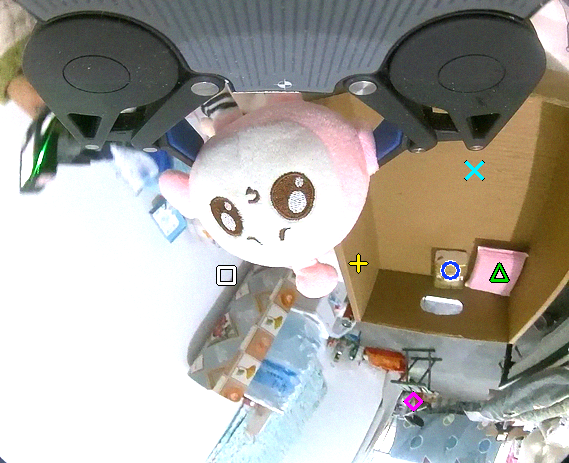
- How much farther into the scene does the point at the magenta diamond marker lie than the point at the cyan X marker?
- 1971 mm
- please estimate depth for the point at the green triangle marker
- 295 mm
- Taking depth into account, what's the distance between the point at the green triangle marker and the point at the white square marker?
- 810 mm
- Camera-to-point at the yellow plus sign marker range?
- 352 mm
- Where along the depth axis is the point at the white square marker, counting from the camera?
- 909 mm
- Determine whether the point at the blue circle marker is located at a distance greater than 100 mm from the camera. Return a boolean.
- true
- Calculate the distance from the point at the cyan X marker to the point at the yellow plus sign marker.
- 197 mm
